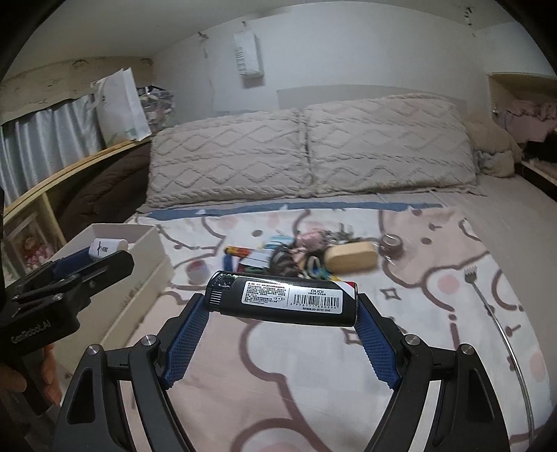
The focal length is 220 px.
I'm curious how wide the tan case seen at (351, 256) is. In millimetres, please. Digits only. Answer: 50
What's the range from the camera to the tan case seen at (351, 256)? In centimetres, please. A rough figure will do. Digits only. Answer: 32
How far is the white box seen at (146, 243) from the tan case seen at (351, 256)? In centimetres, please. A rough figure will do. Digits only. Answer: 35
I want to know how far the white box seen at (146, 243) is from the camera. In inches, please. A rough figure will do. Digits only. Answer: 13
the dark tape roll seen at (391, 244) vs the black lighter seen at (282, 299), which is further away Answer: dark tape roll
